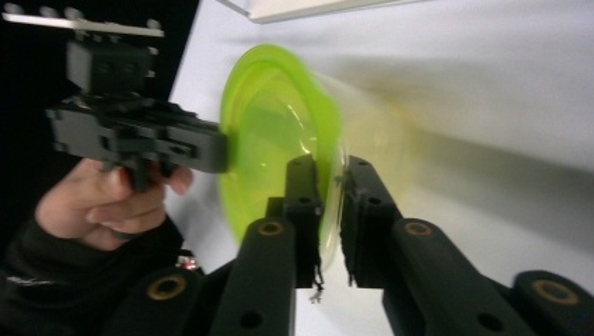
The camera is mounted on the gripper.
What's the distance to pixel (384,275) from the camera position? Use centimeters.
7.5cm
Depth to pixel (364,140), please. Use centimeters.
17.1cm
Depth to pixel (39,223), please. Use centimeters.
26.3cm
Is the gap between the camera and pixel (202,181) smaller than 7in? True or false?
false
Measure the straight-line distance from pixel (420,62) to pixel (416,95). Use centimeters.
1.9cm
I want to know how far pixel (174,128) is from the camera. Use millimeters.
191mm
